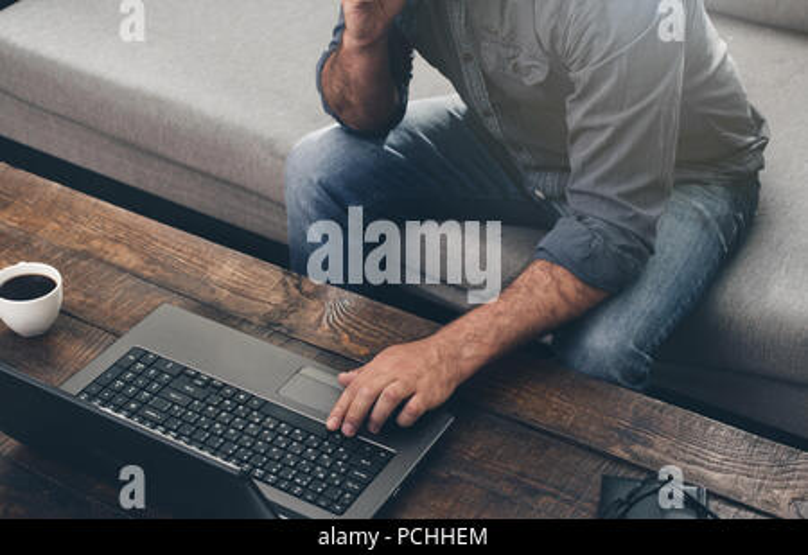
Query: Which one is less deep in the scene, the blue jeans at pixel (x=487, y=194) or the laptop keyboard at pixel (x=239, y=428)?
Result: The laptop keyboard is closer to the camera.
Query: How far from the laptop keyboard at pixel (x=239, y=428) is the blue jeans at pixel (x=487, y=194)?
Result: They're about 0.648 meters apart.
